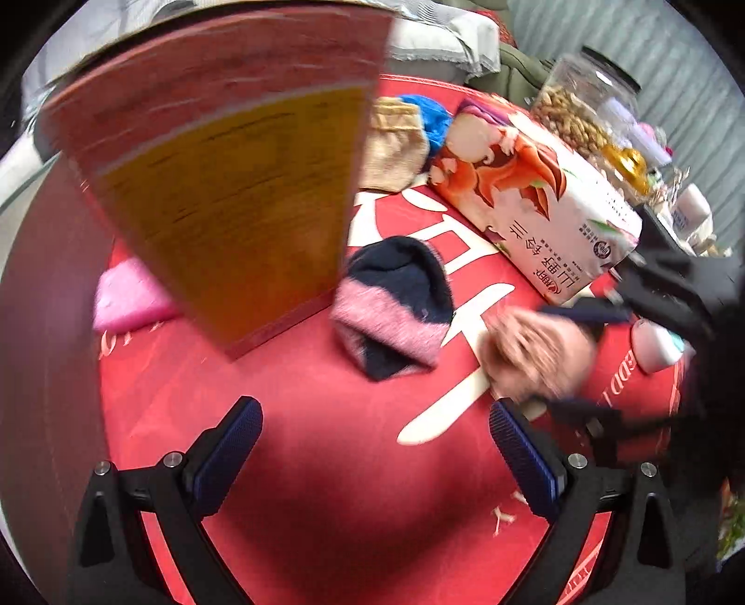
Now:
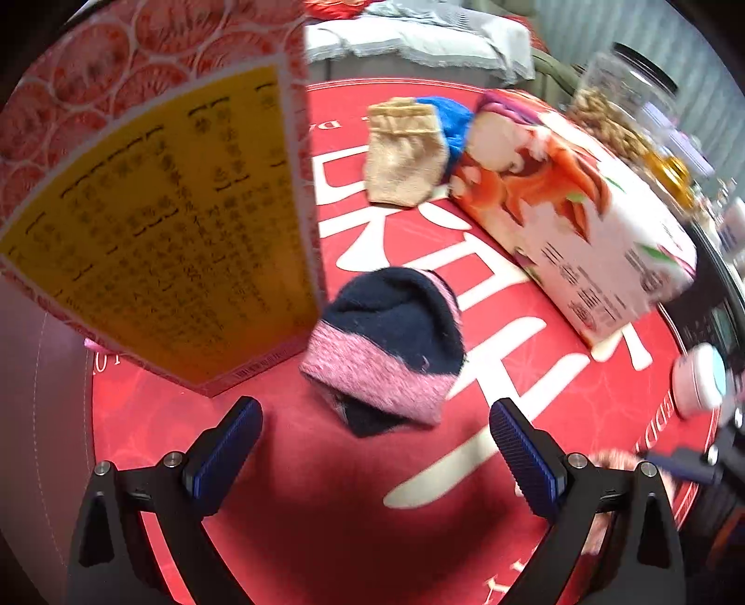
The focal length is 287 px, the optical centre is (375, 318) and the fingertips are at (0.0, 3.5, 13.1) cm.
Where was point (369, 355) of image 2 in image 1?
[386, 303]
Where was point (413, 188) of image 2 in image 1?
[398, 176]
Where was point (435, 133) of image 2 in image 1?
[419, 130]
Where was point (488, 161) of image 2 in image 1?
[465, 155]
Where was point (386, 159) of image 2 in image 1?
[375, 151]
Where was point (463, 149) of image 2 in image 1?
[443, 144]
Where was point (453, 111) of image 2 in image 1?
[430, 108]
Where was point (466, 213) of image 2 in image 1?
[443, 197]
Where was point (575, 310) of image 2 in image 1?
[539, 276]
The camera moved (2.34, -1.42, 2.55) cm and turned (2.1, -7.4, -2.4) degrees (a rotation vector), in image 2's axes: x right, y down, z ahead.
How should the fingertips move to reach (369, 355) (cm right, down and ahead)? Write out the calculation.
Match in image 1: (386, 303)
Lens distortion: small
With the camera's turn undone = (386, 303) rotated by (-2.1, 7.4, 2.4) degrees = (424, 315)
Shift in x = 424 - 369 = 55 px
Pixels from centre = 424 - 375 = 49 px
Depth = (focal length * move right - pixels from centre * move ahead) / shift = (287 * 2.34 - 49 * 2.55) / 55 = (671.58 - 124.95) / 55 = 546.63 / 55 = 9.9 cm
Right of the camera = (x - centre x) * depth / focal length = (369 - 375) * 9.9 / 287 = -0.2 cm
Down from the camera = (y - centre y) * depth / focal length = (355 - 318) * 9.9 / 287 = 1.3 cm
From the fingertips = (right, down, depth) - fingertips = (-0.2, 1.3, 9.9) - (0.0, 3.5, 13.1) = (-0.2, -2.2, -3.2) cm
Between the fingers? no
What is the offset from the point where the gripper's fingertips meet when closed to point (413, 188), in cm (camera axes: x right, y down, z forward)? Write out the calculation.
Match in image 1: (398, 176)
Lens distortion: small
With the camera's turn undone = (398, 176) rotated by (-2.1, 7.4, 2.4) degrees = (441, 188)
Shift in x = 441 - 413 = 28 px
Pixels from centre = 441 - 375 = 66 px
Depth = (focal length * move right - pixels from centre * move ahead) / shift = (287 * 2.34 - 66 * 2.55) / 28 = (671.58 - 168.3) / 28 = 503.28 / 28 = 18.0 cm
Right of the camera ~ 2.6 cm
Down from the camera ~ -8.8 cm
From the fingertips = (right, down, depth) - fingertips = (2.6, -8.8, 18.0) - (0.0, 3.5, 13.1) = (2.6, -12.3, 4.9) cm
Between the fingers? no
